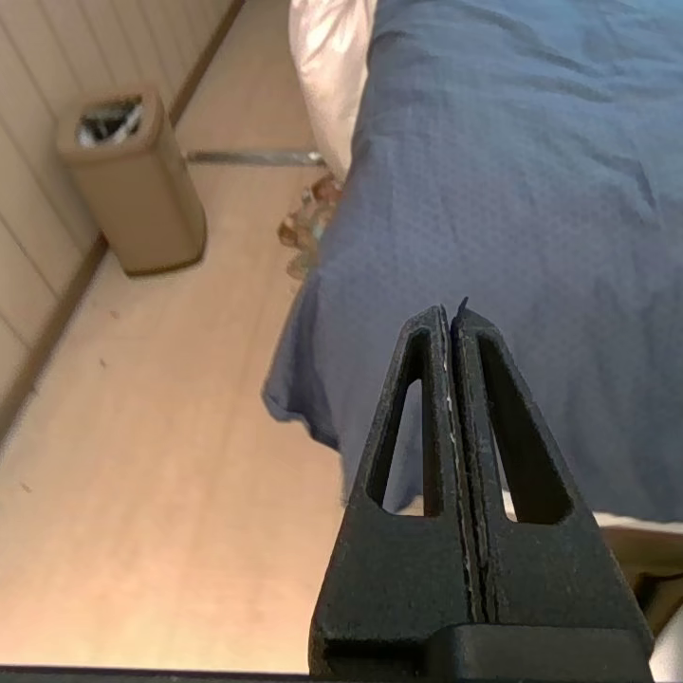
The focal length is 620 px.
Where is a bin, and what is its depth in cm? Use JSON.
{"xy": [133, 179], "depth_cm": 118.4}
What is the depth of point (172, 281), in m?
1.309
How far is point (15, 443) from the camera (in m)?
1.119
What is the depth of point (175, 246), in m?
1.291
